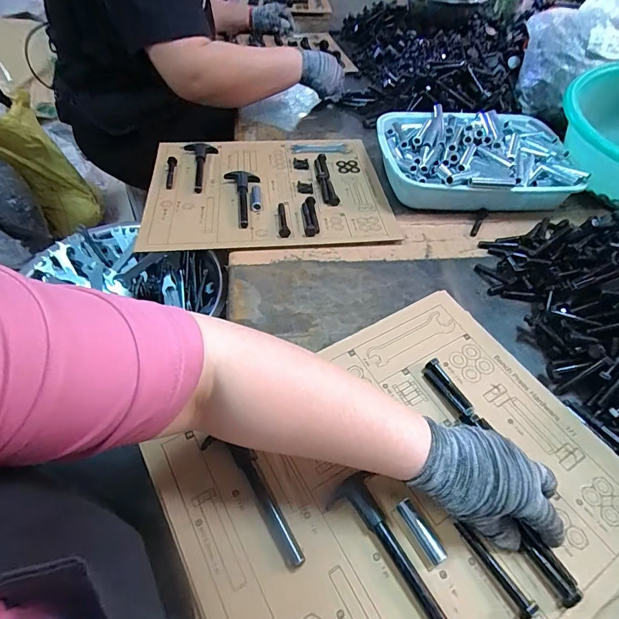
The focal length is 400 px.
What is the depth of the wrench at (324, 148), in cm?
74.6
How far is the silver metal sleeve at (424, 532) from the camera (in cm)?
32.4
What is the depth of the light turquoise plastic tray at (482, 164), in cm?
66.5
